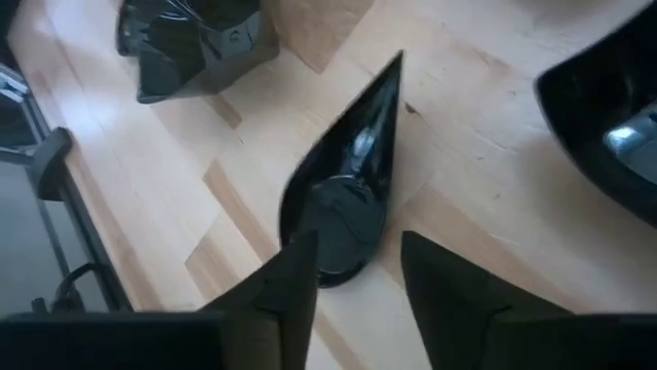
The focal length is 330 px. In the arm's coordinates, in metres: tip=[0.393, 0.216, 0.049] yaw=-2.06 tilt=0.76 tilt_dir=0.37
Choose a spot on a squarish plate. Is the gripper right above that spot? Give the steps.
Squarish plate: at (628, 113)
Spot straight below the gripper: (388, 241)
Gap right in the image ≈ 0.072 m
Gap up in the image ≈ 0.037 m
Image right, in the arm's axes = (cos(yaw), sin(yaw)) = (cos(-2.06), sin(-2.06)) = (-0.470, -0.883)
Image up, in the arm's axes = (-sin(yaw), cos(yaw)) = (0.883, -0.470)
Move = gap right * image right + gap up * image up = 0.072 * (-0.470, -0.883) + 0.037 * (0.883, -0.470) = (-0.001, -0.081) m
New position = tip + move = (0.393, 0.216) + (-0.001, -0.081) = (0.392, 0.135) m
Distance to move = sqrt((-0.001)^2 + (-0.081)^2) = 0.081 m
Lined up (within 0.02 m)? 0.081 >= 0.02, so no
